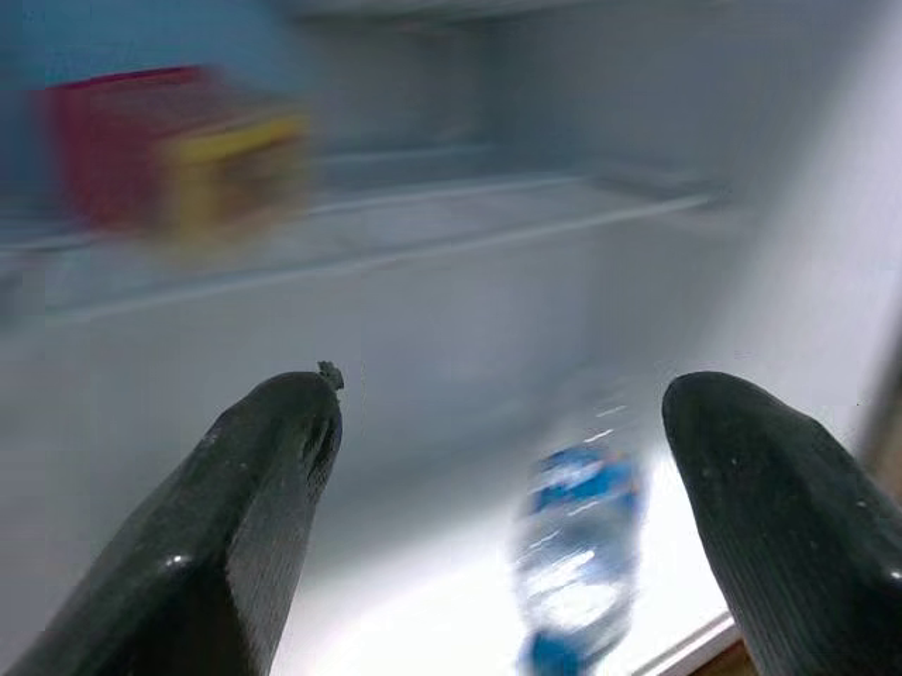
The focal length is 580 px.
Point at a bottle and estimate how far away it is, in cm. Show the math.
Position in the image: (577, 556)
Edge pixels: (523, 524), (637, 529)
Size in the image = √((637 − 523)² + (529 − 524)²) = 114 px
Actual size ≈ 5.8 cm
Distance from the camera = focal length × actual size ÷ size in the image = 580 × 5.8 ÷ 114 = 29.5 cm
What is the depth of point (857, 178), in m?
0.236
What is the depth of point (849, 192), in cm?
24.0
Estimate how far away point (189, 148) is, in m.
0.222
